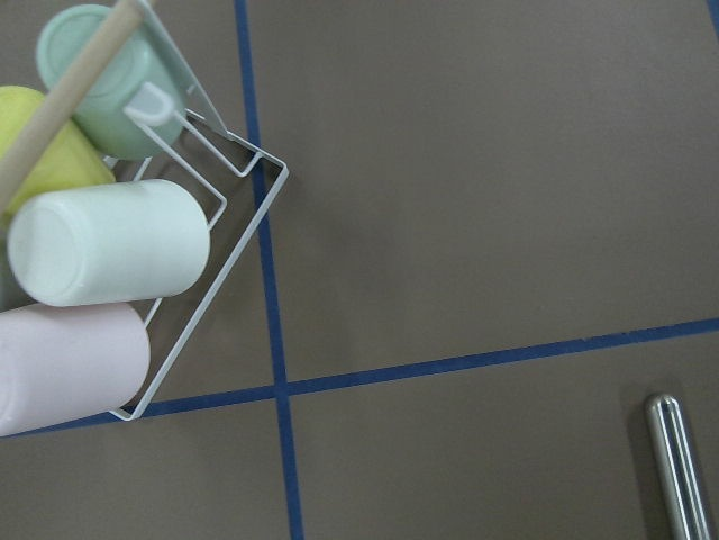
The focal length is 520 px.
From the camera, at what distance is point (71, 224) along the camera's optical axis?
25.4cm

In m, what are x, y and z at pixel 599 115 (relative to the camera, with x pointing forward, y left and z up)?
(0.427, -0.196, 0.129)

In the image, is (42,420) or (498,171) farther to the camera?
(498,171)

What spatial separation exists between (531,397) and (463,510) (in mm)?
97

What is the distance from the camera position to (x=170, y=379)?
40.3 centimetres

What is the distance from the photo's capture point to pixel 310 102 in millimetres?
434

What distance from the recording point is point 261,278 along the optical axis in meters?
0.41

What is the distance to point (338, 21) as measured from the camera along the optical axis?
0.44 m

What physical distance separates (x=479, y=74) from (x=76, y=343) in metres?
0.36

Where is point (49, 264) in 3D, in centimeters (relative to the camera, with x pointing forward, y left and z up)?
(25.9, 15.4, 0.4)

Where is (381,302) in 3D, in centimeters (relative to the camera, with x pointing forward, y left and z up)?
(40.8, -1.7, -2.3)

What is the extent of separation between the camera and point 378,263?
1.353 ft

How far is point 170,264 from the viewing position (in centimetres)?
29.9

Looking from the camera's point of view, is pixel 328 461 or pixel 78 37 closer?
pixel 78 37

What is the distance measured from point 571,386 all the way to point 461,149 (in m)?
0.20

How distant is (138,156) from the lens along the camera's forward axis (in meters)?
0.34

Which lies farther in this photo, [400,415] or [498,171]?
[498,171]

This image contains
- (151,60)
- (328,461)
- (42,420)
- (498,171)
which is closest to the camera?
(42,420)

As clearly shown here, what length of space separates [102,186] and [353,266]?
19.0cm

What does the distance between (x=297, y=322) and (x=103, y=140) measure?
184 mm

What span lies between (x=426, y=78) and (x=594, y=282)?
214 millimetres

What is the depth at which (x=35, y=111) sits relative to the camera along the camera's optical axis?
0.833 ft

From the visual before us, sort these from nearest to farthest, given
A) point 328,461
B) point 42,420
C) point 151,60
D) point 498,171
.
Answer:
point 42,420
point 151,60
point 328,461
point 498,171
